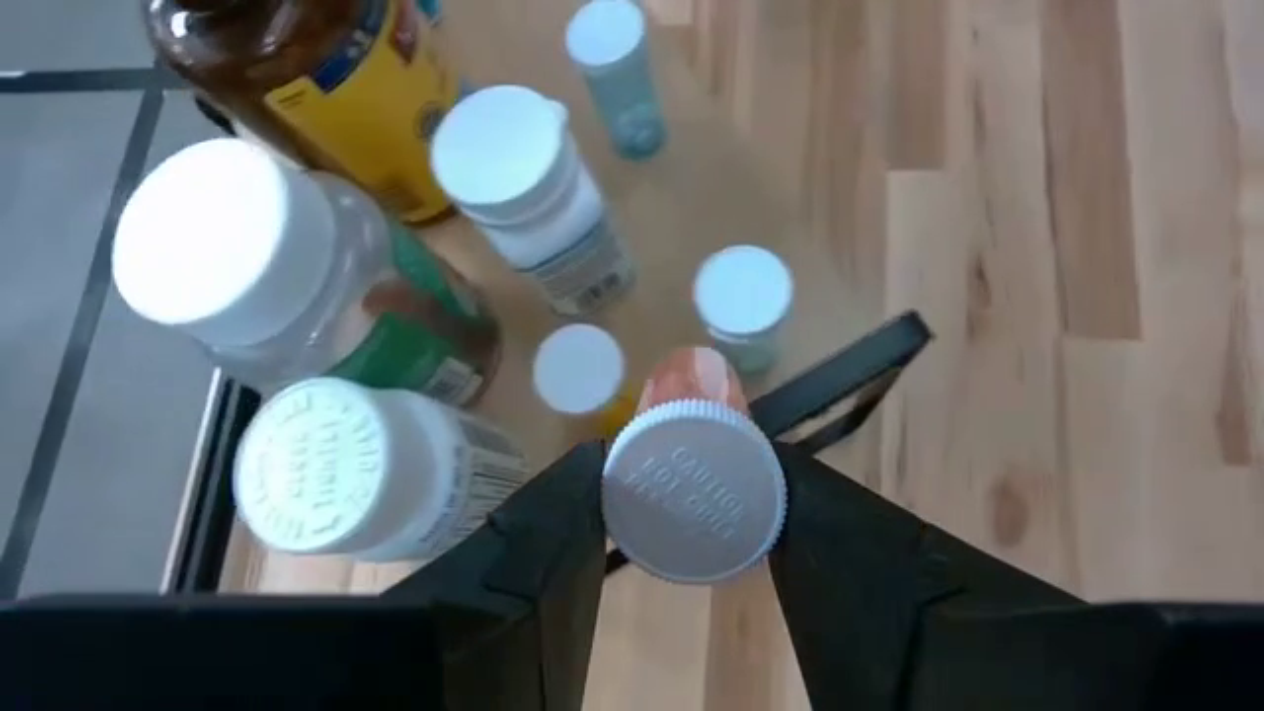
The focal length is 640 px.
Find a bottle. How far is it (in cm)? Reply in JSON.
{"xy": [265, 263], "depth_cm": 14.8}
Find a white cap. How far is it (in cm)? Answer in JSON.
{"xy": [226, 236], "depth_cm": 14.9}
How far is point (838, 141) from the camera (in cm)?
40.2
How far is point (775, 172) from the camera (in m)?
0.405
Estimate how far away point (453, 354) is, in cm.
21.7
